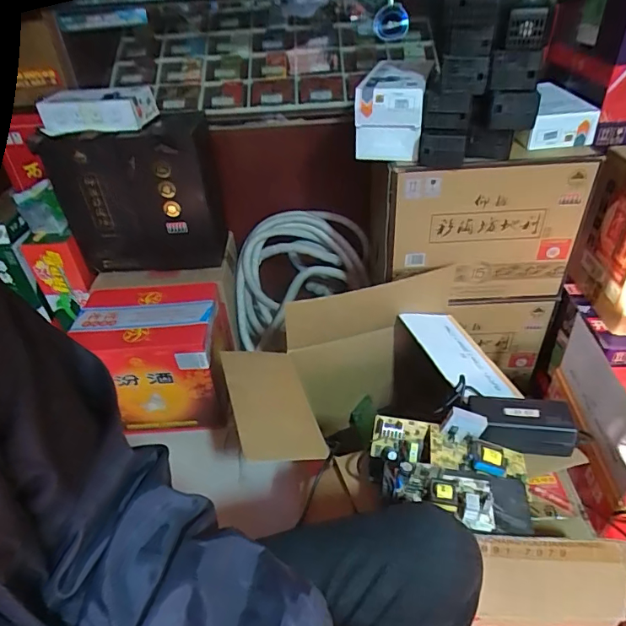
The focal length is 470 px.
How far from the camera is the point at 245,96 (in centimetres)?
115.2

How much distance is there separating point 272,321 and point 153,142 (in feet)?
1.883

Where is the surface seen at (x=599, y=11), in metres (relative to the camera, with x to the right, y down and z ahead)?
(0.550, -0.579, 0.902)

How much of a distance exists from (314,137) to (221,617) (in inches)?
41.20

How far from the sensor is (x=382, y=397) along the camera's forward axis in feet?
3.661

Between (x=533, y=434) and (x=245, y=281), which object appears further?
(x=245, y=281)

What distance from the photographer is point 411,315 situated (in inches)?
38.61

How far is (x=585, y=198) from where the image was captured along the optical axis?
0.883 metres

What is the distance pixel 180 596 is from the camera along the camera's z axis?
26.7 cm

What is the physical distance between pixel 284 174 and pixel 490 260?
59.6 cm

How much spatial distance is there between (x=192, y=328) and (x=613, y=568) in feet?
2.762

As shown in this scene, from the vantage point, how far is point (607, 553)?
0.544 meters

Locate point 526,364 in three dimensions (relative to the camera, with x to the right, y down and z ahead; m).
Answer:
(0.529, 0.126, 1.162)

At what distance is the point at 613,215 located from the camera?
885mm

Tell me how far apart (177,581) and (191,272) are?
1023mm

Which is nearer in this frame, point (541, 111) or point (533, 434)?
point (533, 434)

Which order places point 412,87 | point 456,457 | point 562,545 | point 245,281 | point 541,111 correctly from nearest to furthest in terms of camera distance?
point 562,545 → point 456,457 → point 412,87 → point 541,111 → point 245,281

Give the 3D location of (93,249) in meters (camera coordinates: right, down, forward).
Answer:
(-0.548, -0.159, 1.173)

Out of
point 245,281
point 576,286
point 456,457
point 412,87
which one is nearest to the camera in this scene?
point 456,457

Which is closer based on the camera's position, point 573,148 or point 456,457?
point 456,457

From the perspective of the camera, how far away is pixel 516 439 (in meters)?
0.723

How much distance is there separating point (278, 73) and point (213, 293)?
0.553 m

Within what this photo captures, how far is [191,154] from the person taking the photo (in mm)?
1029
